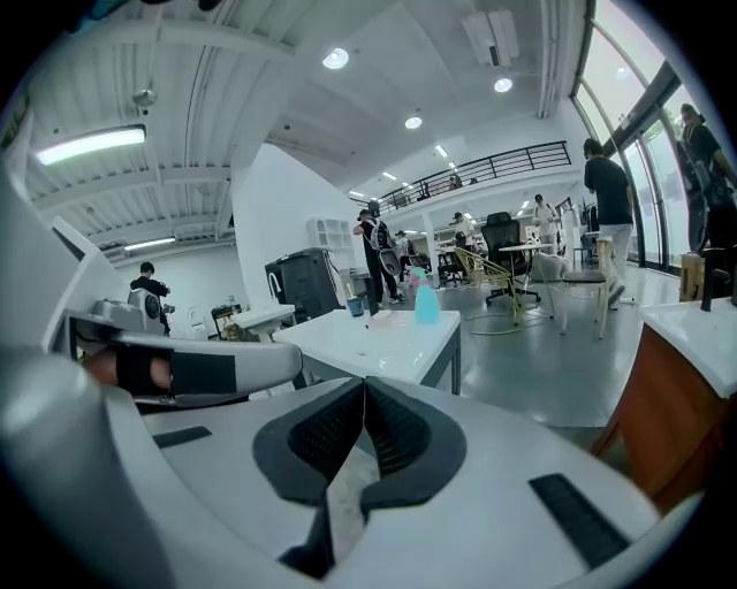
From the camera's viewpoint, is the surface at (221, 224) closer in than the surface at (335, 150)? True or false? True.
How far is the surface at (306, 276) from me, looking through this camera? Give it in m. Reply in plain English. Looks like 1.89 meters.
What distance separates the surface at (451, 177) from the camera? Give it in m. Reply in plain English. Maybe 4.66 meters.
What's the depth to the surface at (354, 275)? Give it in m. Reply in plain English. I'd say 3.33 meters.
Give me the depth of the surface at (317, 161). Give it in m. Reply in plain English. 4.89 meters or so.
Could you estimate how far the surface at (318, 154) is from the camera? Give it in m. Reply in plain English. It's 4.89 meters away.
